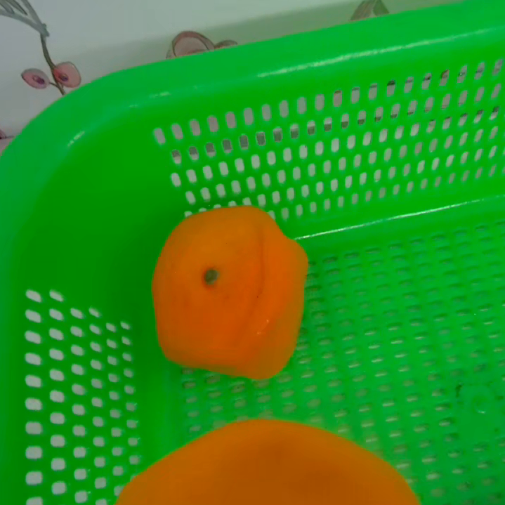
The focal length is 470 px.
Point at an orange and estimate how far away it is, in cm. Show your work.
Location: (227, 286)
Edge pixels: (153, 277), (303, 300)
Span in pixels = √((303 − 153)² + (300 − 277)²) = 152 px
Real span ≈ 6.4 cm
Depth = focal length × real span ÷ span in pixels = 470 × 6.4 ÷ 152 = 19.8 cm
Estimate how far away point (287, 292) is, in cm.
20.1
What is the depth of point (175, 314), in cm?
19.4
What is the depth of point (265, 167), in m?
0.211
